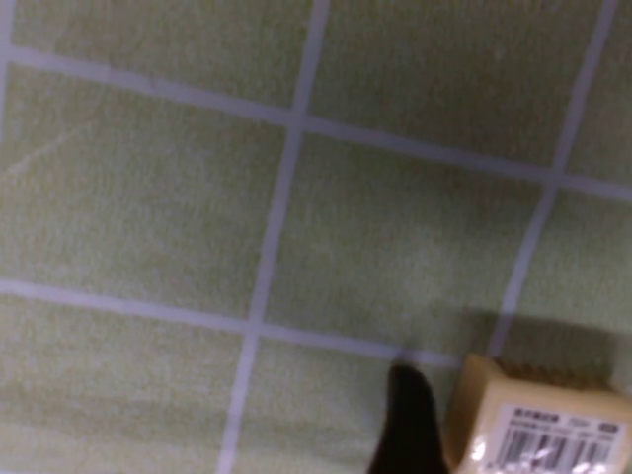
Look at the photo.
Q1. depth of point (257, 185)
Use m.
A1. roughly 0.13 metres

Q2. Find the distance between the eraser at pixel (538, 426) and the camera. Use m.
A2. roughly 0.14 metres

Q3. Distance of the eraser at pixel (538, 426) relative to point (609, 88)? Use m.
A3. roughly 0.08 metres

Q4. Depth estimate for point (599, 200), please. Use m.
A4. roughly 0.13 metres

Q5. What distance separates point (429, 167) from the camera? Use m.
A5. roughly 0.13 metres

Q6. Point (257, 83) is how far from point (429, 167)? Use m.
A6. roughly 0.04 metres

